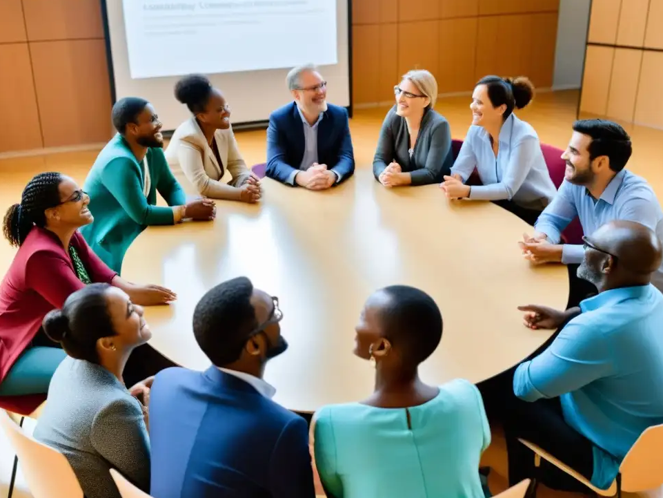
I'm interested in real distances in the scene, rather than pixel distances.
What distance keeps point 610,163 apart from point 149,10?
5.42 m

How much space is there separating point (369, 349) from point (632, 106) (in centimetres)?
738

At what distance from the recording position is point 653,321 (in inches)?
72.8

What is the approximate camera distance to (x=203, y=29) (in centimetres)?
699

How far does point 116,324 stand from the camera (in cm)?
181

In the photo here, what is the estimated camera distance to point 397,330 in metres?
1.51

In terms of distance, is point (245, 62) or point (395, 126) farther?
point (245, 62)

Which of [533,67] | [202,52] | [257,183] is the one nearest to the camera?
[257,183]

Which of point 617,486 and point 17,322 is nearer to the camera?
point 617,486

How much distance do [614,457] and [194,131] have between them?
250cm

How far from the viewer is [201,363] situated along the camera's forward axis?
6.42 feet

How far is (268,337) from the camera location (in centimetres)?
160

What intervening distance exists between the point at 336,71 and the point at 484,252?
18.2 feet

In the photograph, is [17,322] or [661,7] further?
[661,7]

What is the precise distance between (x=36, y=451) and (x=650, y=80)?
772cm

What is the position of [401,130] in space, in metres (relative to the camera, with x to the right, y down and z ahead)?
(0.40, -0.67, 3.75)

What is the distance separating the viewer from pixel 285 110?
385 centimetres

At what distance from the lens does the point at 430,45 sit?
8570 millimetres

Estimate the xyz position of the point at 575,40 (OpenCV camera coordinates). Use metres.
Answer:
(3.50, -2.99, 9.41)

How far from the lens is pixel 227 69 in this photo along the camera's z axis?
722 centimetres

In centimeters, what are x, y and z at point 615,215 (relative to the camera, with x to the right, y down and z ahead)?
(114, -14, 265)

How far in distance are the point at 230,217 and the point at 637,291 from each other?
5.98 feet

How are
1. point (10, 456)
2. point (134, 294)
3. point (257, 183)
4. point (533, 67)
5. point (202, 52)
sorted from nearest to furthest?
point (134, 294) → point (10, 456) → point (257, 183) → point (202, 52) → point (533, 67)
